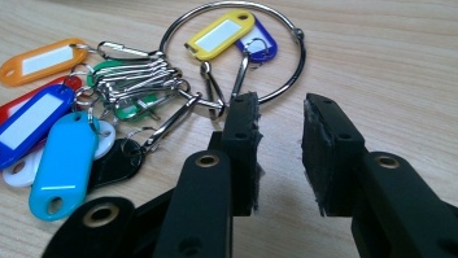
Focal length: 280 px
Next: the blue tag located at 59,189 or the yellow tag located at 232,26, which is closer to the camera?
The blue tag
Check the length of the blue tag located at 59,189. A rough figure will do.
5 cm
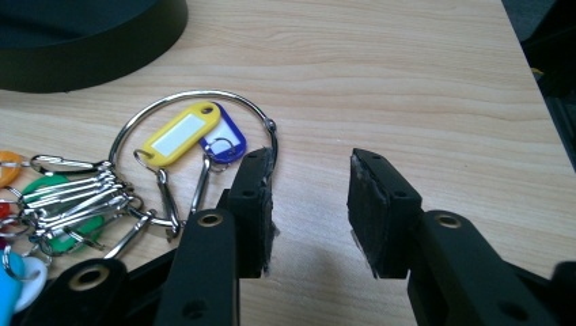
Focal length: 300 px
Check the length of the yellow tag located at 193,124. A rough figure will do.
5 cm
